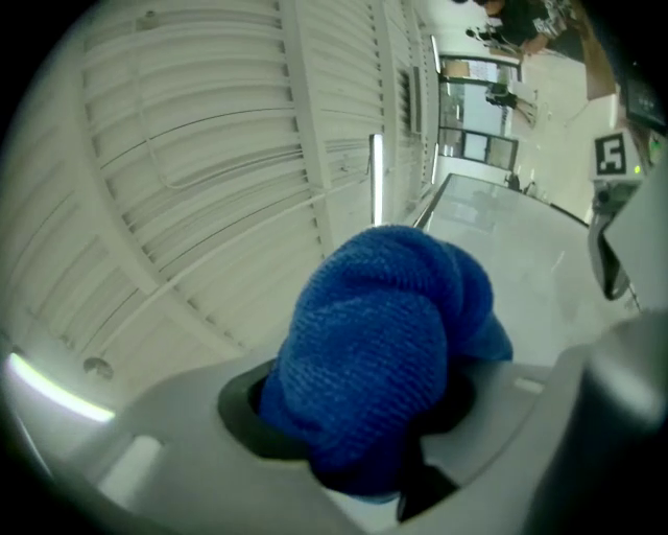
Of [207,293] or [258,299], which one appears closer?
[207,293]

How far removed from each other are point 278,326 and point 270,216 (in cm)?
113.0

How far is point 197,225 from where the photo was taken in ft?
2.50

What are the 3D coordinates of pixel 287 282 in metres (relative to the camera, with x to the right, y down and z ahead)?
(-0.525, 0.150, 1.521)

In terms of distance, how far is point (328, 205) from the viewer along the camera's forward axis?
1.49 m

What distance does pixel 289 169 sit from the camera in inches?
45.29

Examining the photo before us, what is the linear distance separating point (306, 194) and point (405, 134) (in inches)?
104.23

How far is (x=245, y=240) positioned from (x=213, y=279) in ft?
1.19

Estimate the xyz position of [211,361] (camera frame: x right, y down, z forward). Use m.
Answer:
(-1.108, 0.803, 1.018)

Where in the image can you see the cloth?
[381, 356]

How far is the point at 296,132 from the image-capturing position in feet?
3.46

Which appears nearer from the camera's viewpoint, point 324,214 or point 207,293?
point 207,293

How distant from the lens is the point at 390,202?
261.3 centimetres

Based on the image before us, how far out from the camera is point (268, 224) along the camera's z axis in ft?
3.84

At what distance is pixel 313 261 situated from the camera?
5.687ft

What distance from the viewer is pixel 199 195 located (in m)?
0.71

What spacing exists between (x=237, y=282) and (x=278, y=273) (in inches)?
14.89

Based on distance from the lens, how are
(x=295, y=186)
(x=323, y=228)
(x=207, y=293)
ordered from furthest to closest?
(x=323, y=228)
(x=295, y=186)
(x=207, y=293)
